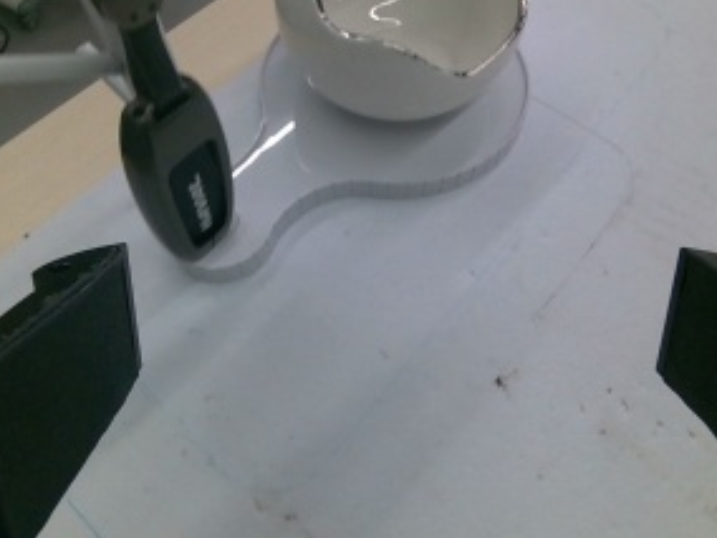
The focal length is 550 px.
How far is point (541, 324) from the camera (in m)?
0.277
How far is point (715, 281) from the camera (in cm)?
8.4
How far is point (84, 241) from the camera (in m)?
0.305
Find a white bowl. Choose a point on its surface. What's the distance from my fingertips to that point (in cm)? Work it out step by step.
Where the fingertips would meet: at (390, 274), depth ≈ 11.4 cm
White bowl: at (400, 3), depth ≈ 33.2 cm
Forward = object depth - fingertip depth = 33.2 - 11.4 = 21.8 cm
Right of the fingertips ≈ 2.5 cm
Down from the fingertips ≈ -15.0 cm
Total distance = √(forward² + right² + down²) = √(21.8² + 2.5² + (-15.0)²) = 26.6 cm
